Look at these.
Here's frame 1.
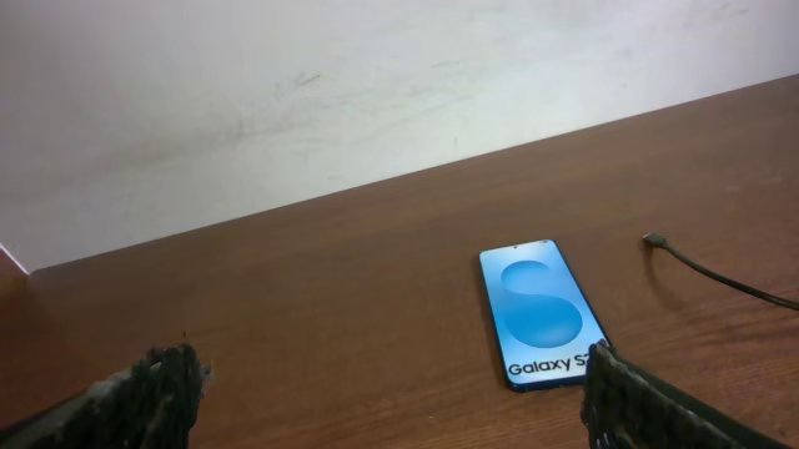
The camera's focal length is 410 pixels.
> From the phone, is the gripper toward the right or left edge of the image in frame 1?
left
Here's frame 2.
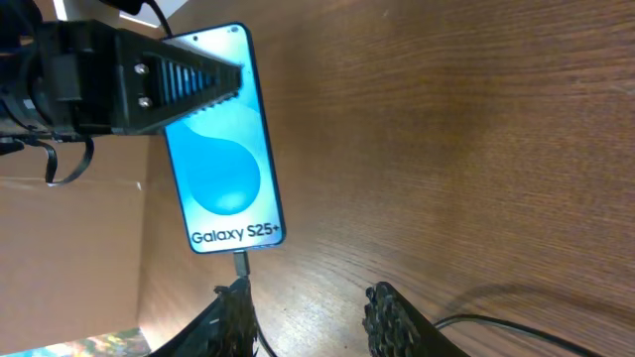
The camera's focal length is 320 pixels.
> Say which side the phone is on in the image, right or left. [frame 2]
left
